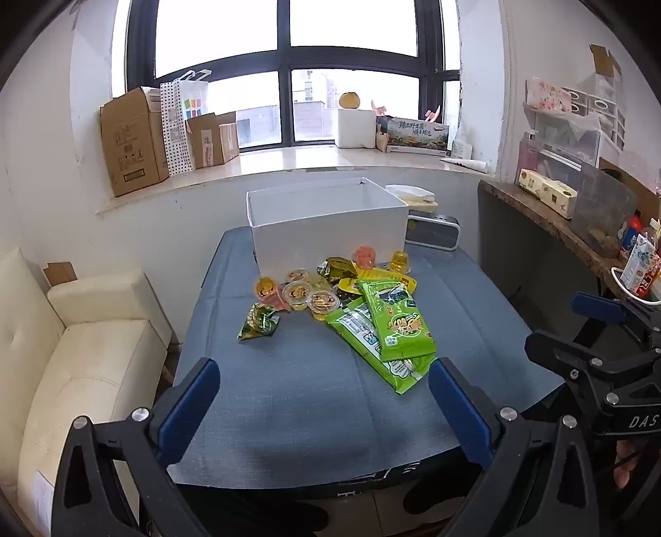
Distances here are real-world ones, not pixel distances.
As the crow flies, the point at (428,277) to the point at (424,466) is 334 millimetres.
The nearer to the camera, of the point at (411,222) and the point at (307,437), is the point at (307,437).
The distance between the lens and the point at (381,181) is 702 millimetres.
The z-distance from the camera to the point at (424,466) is 222 millimetres.
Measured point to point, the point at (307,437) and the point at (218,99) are 1318 millimetres apart.
